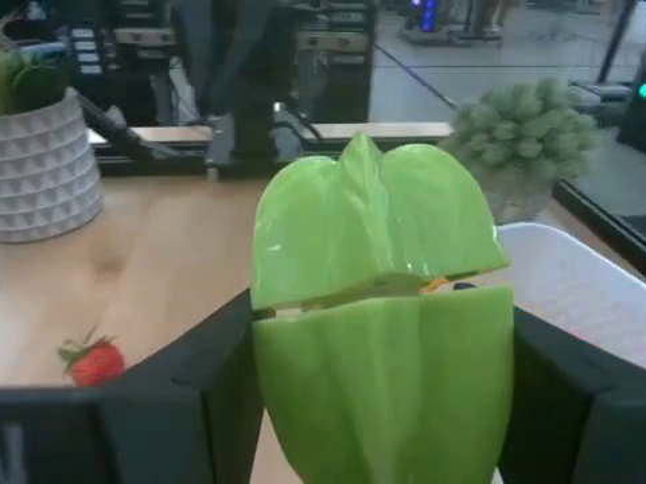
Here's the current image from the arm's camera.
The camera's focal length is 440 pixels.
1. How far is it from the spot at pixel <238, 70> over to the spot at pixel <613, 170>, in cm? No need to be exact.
Around 309 centimeters
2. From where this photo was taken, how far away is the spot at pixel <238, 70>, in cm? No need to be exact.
Around 26 centimeters
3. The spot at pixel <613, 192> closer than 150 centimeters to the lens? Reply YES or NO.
NO
